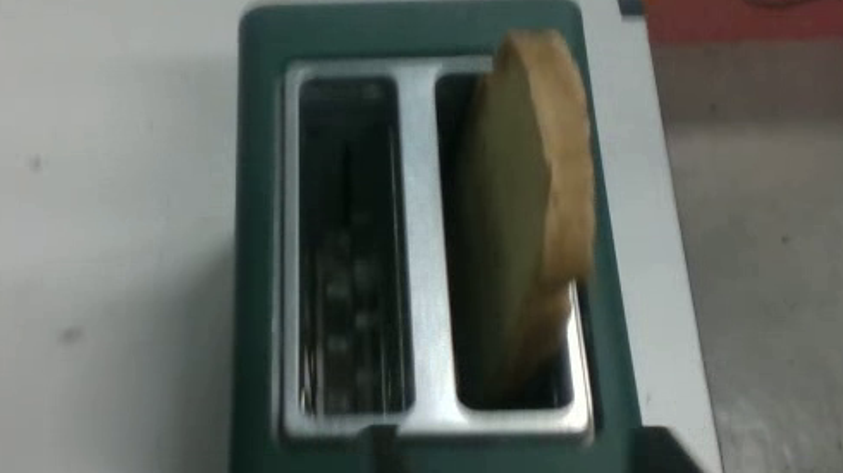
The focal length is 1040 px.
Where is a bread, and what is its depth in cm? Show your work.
Pixel: (529, 205)
Opposite edges: (513, 395), (540, 31)
Span in pixels = √((540 - 513)² + (395 - 31)²) = 365 px
Actual span ≈ 11.7 cm
Distance = focal length · actual span / span in pixels = 1040 · 11.7 / 365 = 33.3 cm
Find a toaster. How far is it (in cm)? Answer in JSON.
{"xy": [255, 310], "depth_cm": 33.1}
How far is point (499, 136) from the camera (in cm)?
34.2
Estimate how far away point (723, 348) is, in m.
1.12
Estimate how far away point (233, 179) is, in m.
0.56
